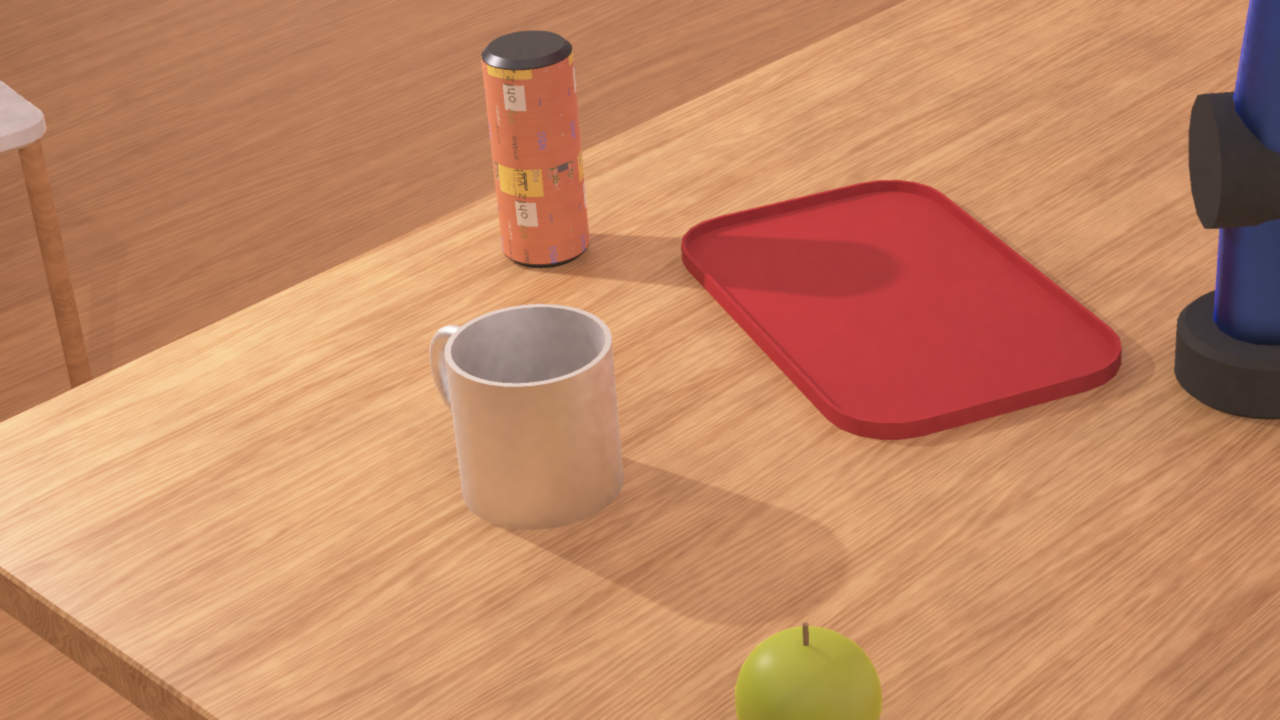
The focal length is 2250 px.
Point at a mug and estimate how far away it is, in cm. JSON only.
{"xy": [533, 427], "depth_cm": 107.5}
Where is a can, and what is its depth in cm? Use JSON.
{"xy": [536, 148], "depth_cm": 130.5}
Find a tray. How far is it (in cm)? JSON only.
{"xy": [898, 309], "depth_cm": 126.7}
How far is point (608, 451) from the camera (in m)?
1.11
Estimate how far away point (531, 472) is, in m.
1.09
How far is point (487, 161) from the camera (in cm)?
359.8
